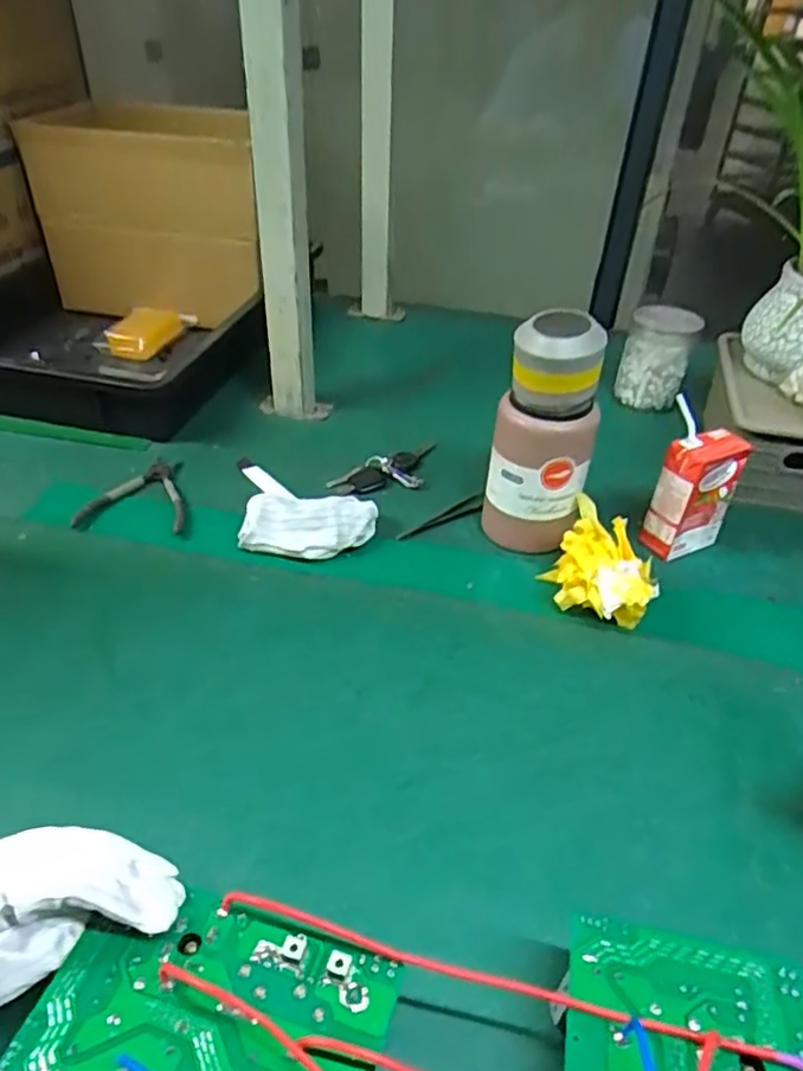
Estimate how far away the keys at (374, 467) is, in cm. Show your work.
Endpoints: (327, 490), (434, 444)
Physical span ≈ 12.7 cm
Apparent span = sqrt((434 - 327)^2 + (490 - 444)^2) = 116 px
Focal length ≈ 710 px
Depth = focal length * physical span / apparent span = 710 * 12.7 / 116 = 77.7 cm
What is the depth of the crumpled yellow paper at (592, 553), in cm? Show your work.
Endpoints: (624, 518), (579, 610)
Physical span ≈ 8.9 cm
Apparent span = sqrt((624 - 579)^2 + (610 - 518)^2) = 102 px
Depth = focal length * physical span / apparent span = 710 * 8.9 / 102 = 62.0 cm
